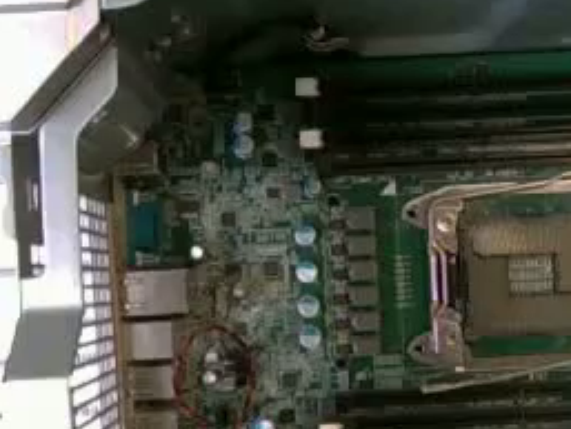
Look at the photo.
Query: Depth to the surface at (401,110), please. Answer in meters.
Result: 0.361
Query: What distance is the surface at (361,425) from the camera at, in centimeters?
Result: 34.8
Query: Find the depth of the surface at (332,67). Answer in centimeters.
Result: 36.3
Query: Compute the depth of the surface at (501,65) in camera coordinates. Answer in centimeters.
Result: 36.3
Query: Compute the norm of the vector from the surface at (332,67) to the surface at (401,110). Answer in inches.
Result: 1.3
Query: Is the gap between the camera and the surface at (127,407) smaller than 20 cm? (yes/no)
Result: No.
